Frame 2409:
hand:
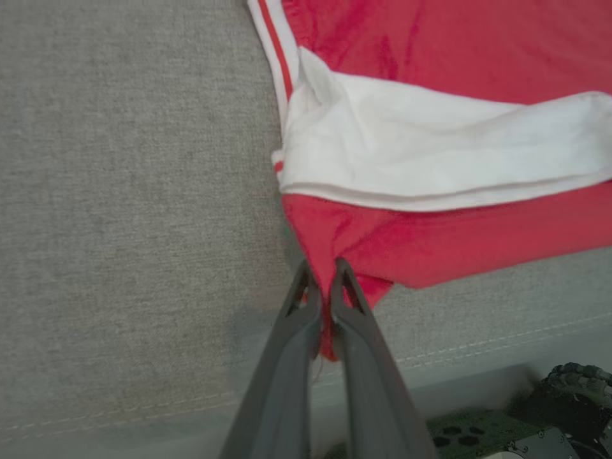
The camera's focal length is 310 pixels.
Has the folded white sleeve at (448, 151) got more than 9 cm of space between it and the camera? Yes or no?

Yes

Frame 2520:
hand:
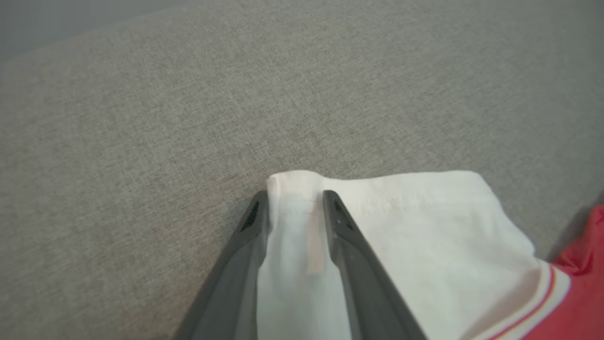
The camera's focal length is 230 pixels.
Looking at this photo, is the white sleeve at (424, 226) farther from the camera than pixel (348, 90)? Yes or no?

No

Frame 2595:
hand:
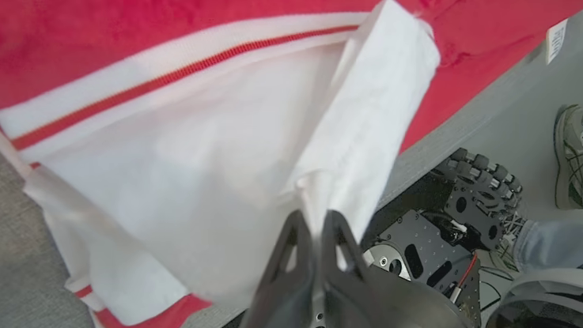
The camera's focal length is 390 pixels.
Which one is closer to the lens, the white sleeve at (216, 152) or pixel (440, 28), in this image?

The white sleeve at (216, 152)

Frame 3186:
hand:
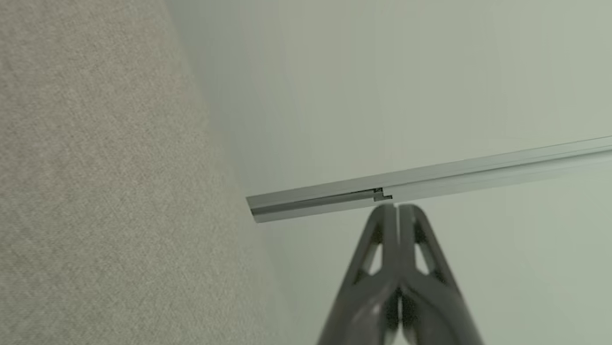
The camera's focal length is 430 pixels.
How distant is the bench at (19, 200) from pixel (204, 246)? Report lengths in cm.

~15.4 cm

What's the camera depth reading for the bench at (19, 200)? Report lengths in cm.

~20.1 cm

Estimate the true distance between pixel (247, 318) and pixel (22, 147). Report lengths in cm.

~24.0 cm

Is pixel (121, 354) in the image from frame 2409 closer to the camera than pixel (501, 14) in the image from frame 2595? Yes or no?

Yes

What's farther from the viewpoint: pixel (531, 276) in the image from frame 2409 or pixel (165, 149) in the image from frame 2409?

Pixel (531, 276) in the image from frame 2409

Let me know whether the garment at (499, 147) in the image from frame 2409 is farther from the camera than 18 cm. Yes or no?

No

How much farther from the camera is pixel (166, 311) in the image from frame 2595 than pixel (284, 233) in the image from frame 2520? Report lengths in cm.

7.0 cm

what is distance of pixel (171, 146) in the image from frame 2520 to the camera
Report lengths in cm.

~10.5 cm

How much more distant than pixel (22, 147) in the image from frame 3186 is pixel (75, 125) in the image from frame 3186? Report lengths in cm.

~3.3 cm

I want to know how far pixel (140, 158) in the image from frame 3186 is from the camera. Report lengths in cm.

~28.6 cm

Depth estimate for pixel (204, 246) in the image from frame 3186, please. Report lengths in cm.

~34.3 cm

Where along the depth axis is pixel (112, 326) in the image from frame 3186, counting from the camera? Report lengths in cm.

~23.7 cm

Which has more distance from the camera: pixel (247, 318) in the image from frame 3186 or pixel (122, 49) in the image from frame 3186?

Pixel (247, 318) in the image from frame 3186

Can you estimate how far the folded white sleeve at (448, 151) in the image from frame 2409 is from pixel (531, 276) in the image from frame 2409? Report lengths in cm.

~8.7 cm

